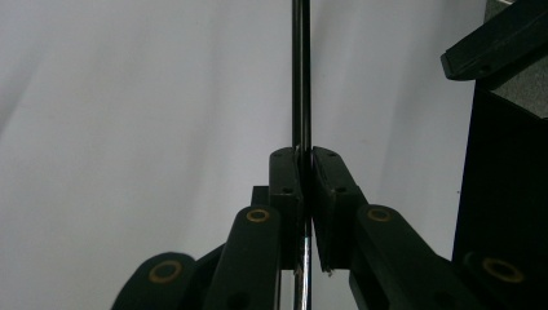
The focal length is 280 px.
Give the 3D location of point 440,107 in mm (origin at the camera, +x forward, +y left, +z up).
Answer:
(201, -120, 34)

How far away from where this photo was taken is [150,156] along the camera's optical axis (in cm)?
17.1

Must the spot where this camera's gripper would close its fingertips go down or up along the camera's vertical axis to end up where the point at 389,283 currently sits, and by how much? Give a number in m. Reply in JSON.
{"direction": "down", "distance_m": 0.017}

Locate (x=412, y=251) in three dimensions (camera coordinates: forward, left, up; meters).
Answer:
(0.058, -0.029, -0.020)

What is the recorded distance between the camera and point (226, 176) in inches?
6.86

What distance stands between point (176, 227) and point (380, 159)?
13.7 cm

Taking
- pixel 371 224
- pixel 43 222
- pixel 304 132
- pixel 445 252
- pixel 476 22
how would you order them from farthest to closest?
pixel 476 22 → pixel 445 252 → pixel 43 222 → pixel 304 132 → pixel 371 224

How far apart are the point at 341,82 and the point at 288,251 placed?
0.482ft

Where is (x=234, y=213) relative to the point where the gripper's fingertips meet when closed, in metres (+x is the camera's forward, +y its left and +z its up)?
(0.057, 0.034, -0.028)

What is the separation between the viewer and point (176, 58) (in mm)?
186

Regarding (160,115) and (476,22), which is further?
(476,22)

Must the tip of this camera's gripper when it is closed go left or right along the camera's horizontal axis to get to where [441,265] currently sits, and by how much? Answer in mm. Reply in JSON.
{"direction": "right", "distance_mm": 23}

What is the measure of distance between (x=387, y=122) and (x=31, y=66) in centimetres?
23.3

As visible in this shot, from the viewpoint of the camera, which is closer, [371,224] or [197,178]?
[371,224]

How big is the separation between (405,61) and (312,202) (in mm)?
165

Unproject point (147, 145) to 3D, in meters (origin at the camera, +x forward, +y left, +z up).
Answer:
(0.173, 0.078, 0.006)

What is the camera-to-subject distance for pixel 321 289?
16.6 cm

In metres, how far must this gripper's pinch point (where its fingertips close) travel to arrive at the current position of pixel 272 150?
0.069

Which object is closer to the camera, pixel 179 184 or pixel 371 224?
pixel 371 224

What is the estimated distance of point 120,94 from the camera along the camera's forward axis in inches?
6.97

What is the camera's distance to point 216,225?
0.167 m

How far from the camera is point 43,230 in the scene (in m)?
0.156

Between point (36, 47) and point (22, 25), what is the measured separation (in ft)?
0.059

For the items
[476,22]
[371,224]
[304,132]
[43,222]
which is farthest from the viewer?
[476,22]

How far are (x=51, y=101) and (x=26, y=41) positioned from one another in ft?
0.144

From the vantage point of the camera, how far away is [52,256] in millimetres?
154

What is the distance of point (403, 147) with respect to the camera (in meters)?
0.192
